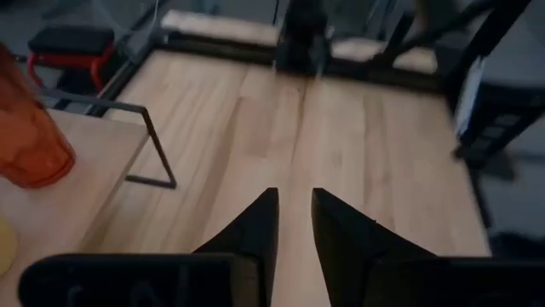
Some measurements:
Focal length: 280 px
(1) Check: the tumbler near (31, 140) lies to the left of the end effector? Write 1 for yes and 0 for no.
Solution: 1
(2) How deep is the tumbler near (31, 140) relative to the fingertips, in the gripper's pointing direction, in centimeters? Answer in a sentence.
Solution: The tumbler near (31, 140) lies ahead of the gripper tips, along the gripper axis, by 15.5 cm.
